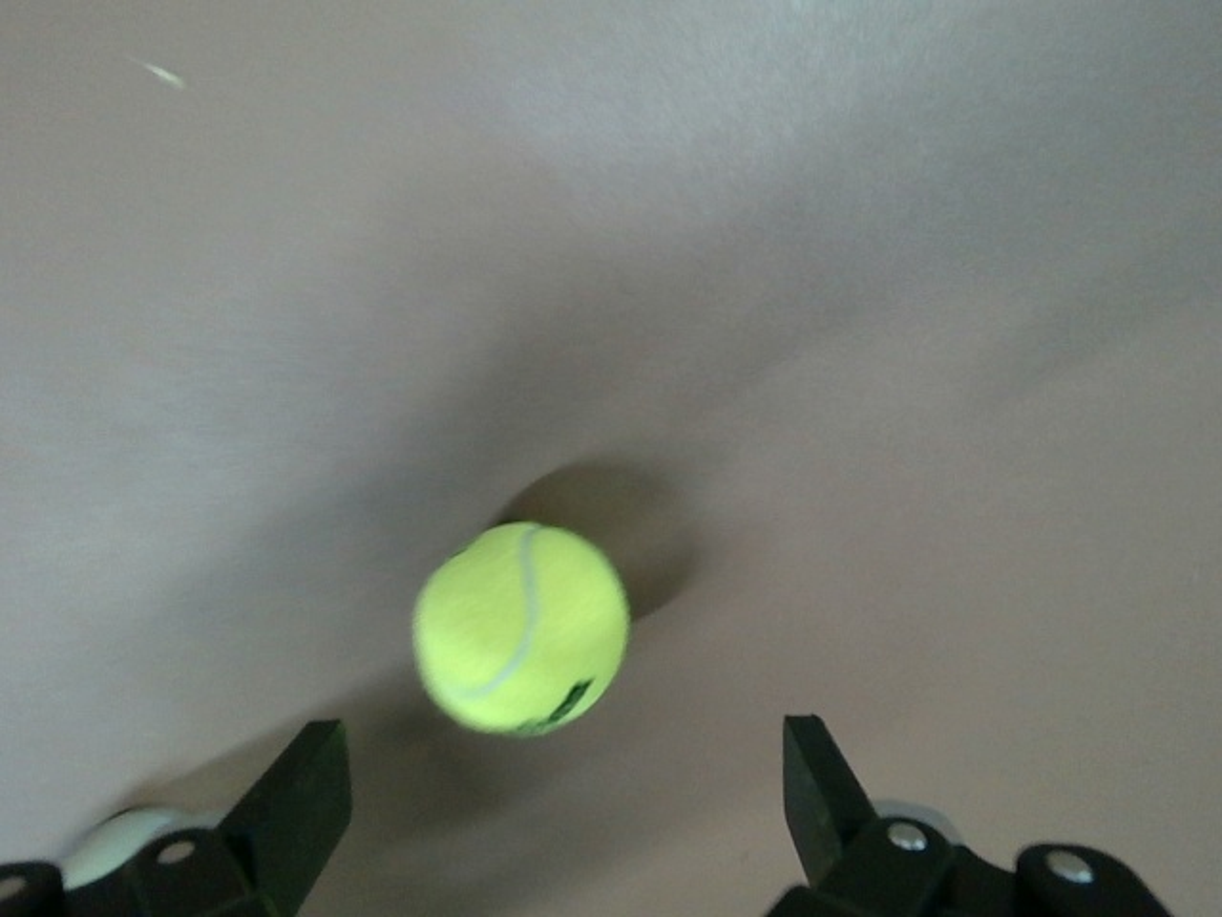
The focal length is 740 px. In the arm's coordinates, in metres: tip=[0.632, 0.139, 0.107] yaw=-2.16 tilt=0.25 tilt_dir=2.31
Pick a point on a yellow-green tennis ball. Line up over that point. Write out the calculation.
Yellow-green tennis ball: pixel (524, 612)
Going straight down, the gripper lands at: (595, 549)
Error right in the picture ≈ -0.019 m
Error up in the picture ≈ -0.006 m
Picture right, in the arm's axes = (cos(yaw), sin(yaw)) = (cos(-2.16), sin(-2.16)) = (-0.556, -0.831)
Picture up, in the arm's axes = (-sin(yaw), cos(yaw)) = (0.831, -0.556)
Move = error right · picture right + error up · picture up = -0.019 · (-0.556, -0.831) + (-0.006) · (0.831, -0.556) = (0.006, 0.019) m
Goal = tip + move = (0.632, 0.139) + (0.006, 0.019) = (0.638, 0.158) m
Length of the move = √(0.006² + 0.019²) = 0.01992 m
Already lined up (within 0.02 m)? 0.01992 < 0.02, so yes
